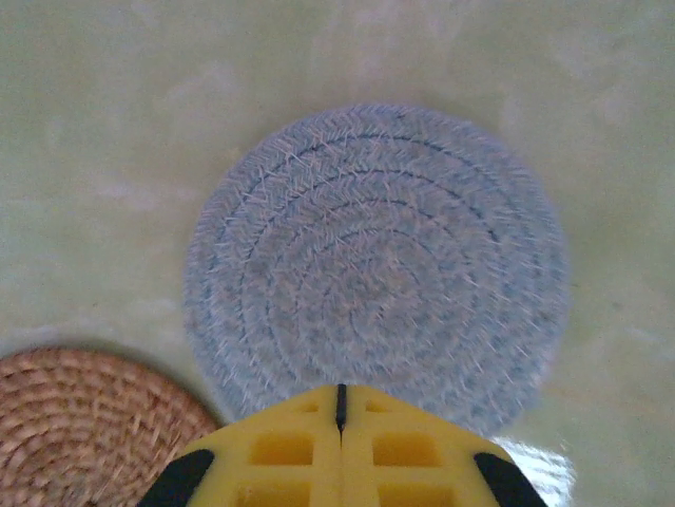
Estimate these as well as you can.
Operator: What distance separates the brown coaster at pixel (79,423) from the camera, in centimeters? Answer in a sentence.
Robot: Looking through the camera, the brown coaster at pixel (79,423) is about 13.0 centimetres away.
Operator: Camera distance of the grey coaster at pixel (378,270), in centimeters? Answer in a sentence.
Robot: The distance from the camera to the grey coaster at pixel (378,270) comes out to 11.4 centimetres.
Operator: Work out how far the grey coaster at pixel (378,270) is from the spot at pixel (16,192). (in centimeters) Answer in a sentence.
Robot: The estimated distance from the spot at pixel (16,192) to the grey coaster at pixel (378,270) is 10.6 centimetres.
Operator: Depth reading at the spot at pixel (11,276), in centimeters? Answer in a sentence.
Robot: The estimated depth of the spot at pixel (11,276) from the camera is 12.4 centimetres.
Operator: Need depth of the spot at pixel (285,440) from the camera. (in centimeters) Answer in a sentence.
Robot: The distance from the camera to the spot at pixel (285,440) is 7.2 centimetres.
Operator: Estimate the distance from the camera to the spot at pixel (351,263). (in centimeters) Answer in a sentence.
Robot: The image puts the spot at pixel (351,263) at a depth of 11.4 centimetres.
